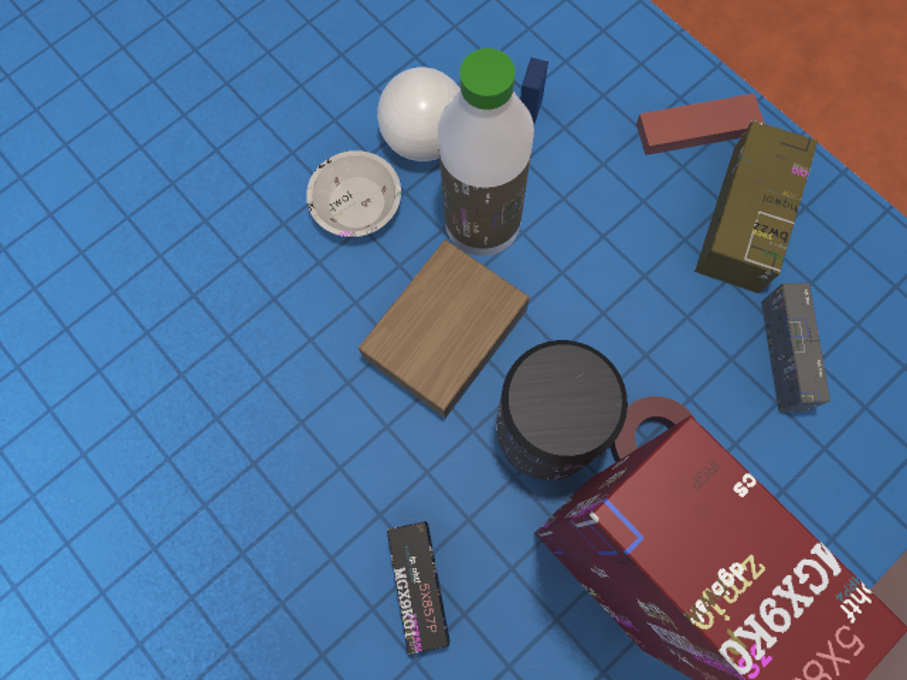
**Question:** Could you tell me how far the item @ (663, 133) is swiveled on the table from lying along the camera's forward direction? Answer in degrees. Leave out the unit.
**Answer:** 84

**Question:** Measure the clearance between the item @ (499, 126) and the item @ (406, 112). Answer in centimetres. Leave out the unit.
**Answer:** 2.2

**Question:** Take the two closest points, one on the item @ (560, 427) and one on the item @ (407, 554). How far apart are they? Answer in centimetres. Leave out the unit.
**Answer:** 7.1

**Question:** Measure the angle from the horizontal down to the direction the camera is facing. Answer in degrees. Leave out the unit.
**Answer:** 74

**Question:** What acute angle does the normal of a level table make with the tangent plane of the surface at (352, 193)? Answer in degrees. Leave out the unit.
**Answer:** 90

